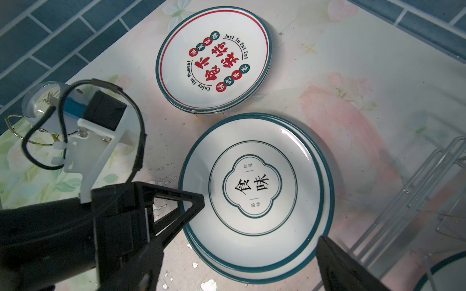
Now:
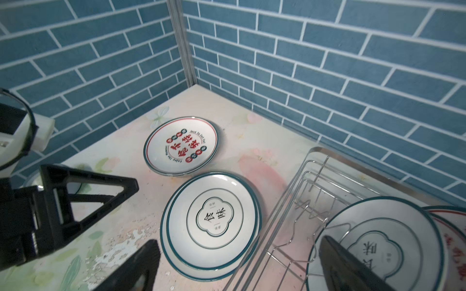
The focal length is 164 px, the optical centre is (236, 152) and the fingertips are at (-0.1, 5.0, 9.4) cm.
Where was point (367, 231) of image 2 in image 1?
out of view
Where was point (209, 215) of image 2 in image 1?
[243, 184]
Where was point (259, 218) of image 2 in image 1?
[330, 203]
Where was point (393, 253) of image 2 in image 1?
out of view
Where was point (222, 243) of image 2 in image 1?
[262, 229]
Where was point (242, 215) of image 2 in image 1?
[295, 192]
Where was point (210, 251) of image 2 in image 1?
[242, 238]
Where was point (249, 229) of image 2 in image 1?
[308, 218]
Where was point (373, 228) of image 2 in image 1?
out of view
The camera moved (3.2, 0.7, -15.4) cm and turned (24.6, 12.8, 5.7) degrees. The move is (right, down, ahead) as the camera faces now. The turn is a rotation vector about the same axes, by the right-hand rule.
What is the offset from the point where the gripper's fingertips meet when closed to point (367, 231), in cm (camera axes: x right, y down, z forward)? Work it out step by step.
Match in image 1: out of view, so can't triangulate
Depth by eye ~ 24.6 cm
Right of the camera ~ 19.6 cm
Down from the camera ~ 11.1 cm
Offset = (right, down, depth) - fingertips = (19.6, 11.1, 24.6) - (-0.1, 5.0, 9.4) = (19.7, 6.1, 15.2) cm
Between the fingers? no
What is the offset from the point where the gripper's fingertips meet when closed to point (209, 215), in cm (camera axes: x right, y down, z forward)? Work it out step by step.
Match in image 1: (243, 184)
Lens distortion: small
Corrected for the turn = (243, 184) rotated by (-24.6, -12.8, -5.7) degrees = (211, 272)
Shift in y = 272 - 215 = 57 px
Pixels from centre = 272 - 152 = 120 px
Depth = (focal length * move down - pixels from centre * move ahead) / shift = (164 * 0.7 - 120 * (-15.4)) / 57 = (114.8 - (-1848)) / 57 = 1962.8 / 57 = 34.4 cm
Right of the camera ~ -5.8 cm
Down from the camera ~ 12.5 cm
Offset = (right, down, depth) - fingertips = (-5.8, 12.5, 34.4) - (-0.1, 5.0, 9.4) = (-5.7, 7.5, 25.0) cm
Between the fingers? no
